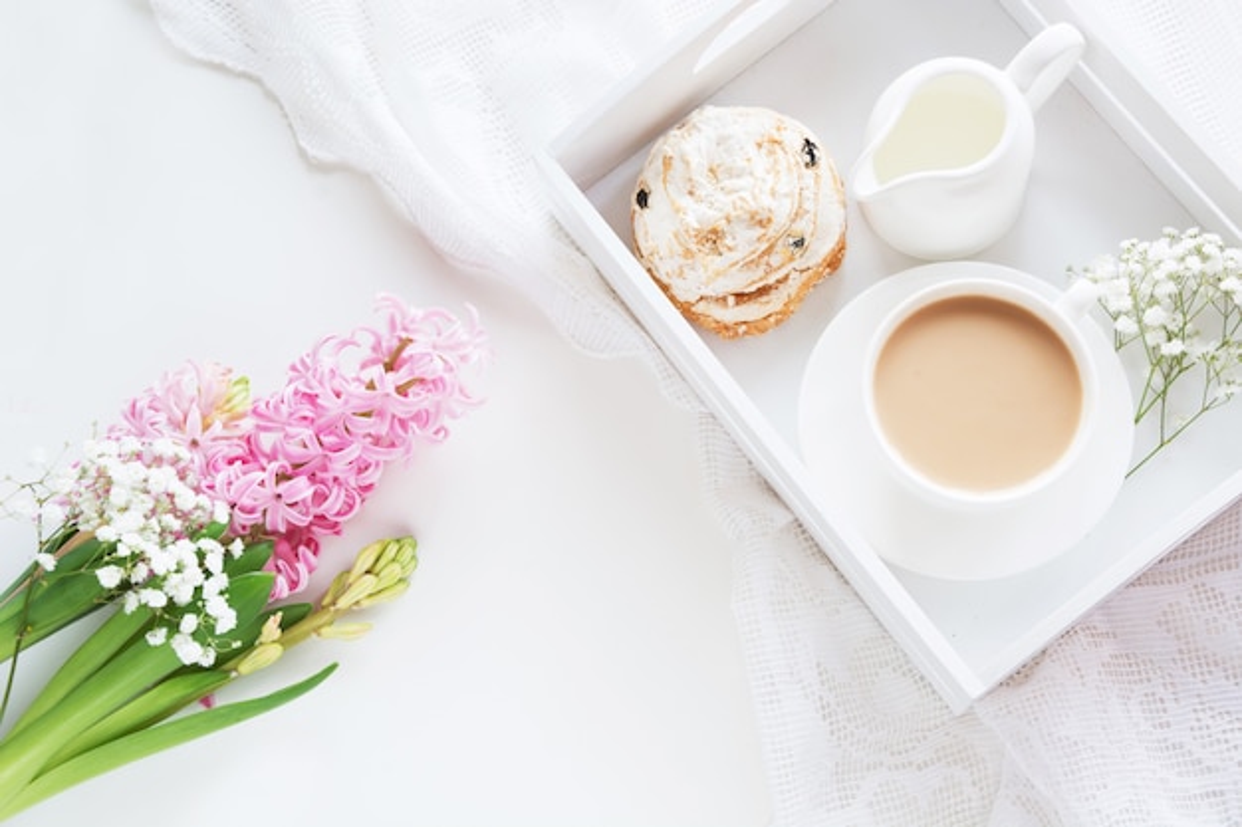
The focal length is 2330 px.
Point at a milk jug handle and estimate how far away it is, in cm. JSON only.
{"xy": [1046, 62], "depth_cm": 98.3}
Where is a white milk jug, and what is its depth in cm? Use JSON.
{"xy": [957, 147], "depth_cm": 102.5}
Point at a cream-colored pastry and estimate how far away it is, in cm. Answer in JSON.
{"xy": [739, 217], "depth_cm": 101.6}
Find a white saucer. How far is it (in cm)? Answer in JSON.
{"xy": [917, 516], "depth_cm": 100.1}
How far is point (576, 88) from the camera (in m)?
1.092
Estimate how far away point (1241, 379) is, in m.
1.027
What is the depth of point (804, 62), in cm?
107.2
